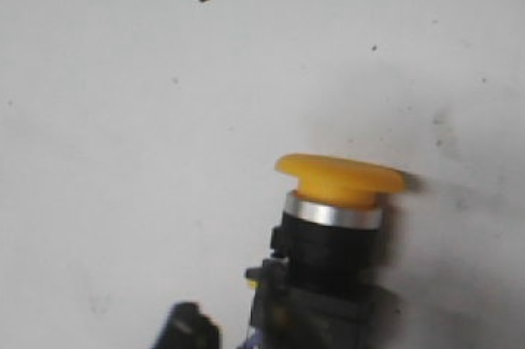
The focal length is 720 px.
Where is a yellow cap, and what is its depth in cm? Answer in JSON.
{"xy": [330, 181], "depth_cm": 18.7}
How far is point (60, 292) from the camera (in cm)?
25.8
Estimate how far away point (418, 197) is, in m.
0.22
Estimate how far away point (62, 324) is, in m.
0.26
